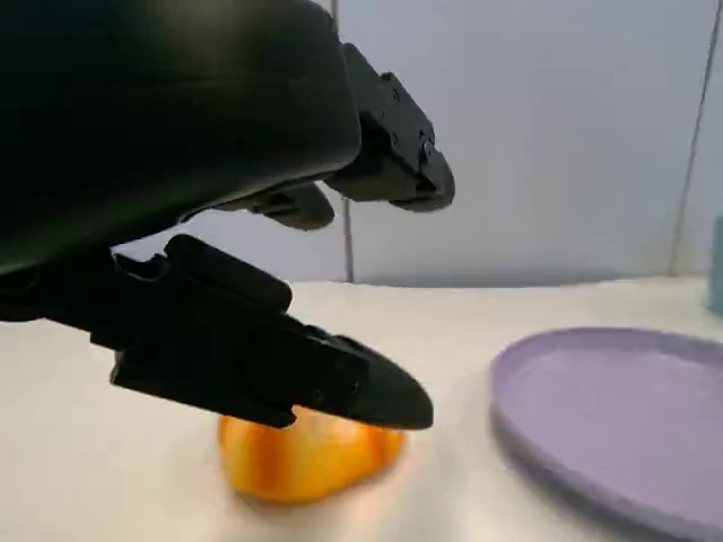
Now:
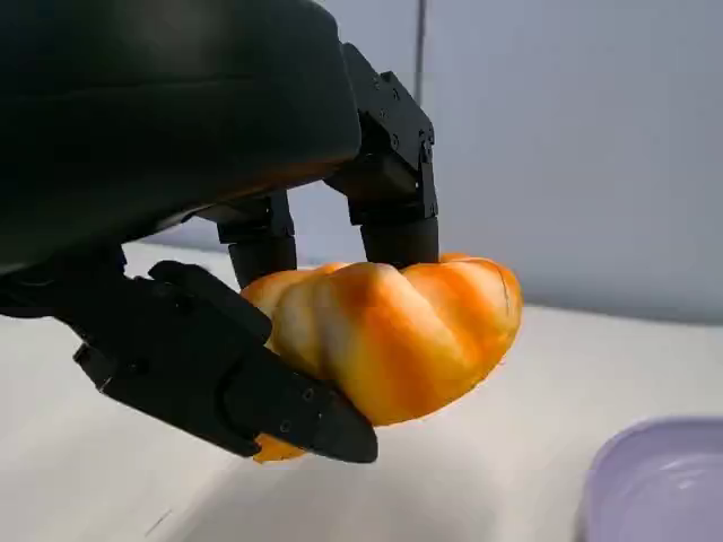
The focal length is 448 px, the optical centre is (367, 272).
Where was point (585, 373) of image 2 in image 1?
[499, 315]
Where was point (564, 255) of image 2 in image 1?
[474, 236]
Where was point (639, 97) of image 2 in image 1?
[507, 113]
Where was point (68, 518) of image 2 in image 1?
[155, 455]
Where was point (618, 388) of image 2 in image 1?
[522, 321]
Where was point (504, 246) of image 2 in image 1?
[429, 235]
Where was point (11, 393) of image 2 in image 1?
[59, 398]
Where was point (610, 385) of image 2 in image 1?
[516, 319]
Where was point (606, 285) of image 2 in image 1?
[508, 254]
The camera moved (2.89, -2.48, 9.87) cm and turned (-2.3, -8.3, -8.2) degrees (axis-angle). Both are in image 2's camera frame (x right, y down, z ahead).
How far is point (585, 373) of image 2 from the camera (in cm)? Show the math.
In image 1: (499, 315)
Lens distortion: small
Corrected for the turn = (499, 315) rotated by (2.3, 8.3, 8.2) degrees = (566, 323)
Shift in y = 323 - 373 = -50 px
Pixels from centre = 323 - 272 = 51 px
Depth = (focal length × move down - pixels from centre × move ahead) / shift = (448 × (-2.48) - 51 × 9.87) / (-50) = (-1111.04 - 503.37) / (-50) = -1614.41 / (-50) = 32.3 cm
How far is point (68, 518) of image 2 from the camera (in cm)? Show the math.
In image 1: (155, 455)
Lens distortion: small
Corrected for the turn = (155, 455) rotated by (2.3, 8.3, 8.2) degrees = (211, 399)
Shift in x = 211 - 68 = 143 px
Pixels from centre = 211 - 367 = -156 px
Depth = (focal length × move right - pixels from centre × move ahead) / shift = (448 × 2.89 - (-156) × 9.87) / 143 = (1294.72 - (-1539.72)) / 143 = 2834.44 / 143 = 19.8 cm
